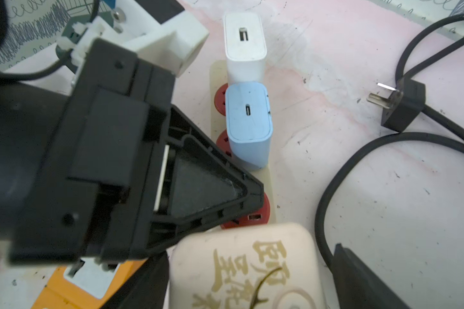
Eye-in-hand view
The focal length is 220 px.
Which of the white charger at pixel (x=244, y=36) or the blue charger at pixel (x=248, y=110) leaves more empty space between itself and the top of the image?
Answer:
the blue charger
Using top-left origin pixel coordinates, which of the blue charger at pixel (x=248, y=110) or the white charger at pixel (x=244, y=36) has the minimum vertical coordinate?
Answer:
the white charger
